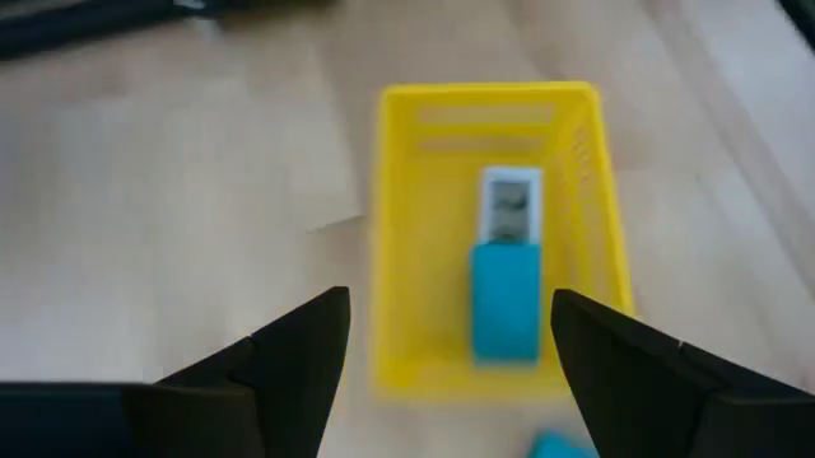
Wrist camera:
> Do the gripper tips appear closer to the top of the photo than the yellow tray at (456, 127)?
No.
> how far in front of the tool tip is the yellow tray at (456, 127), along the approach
~14.6 cm.
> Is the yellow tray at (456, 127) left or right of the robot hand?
Right.
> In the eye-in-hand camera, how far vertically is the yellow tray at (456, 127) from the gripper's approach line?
Up: 3.1 cm.
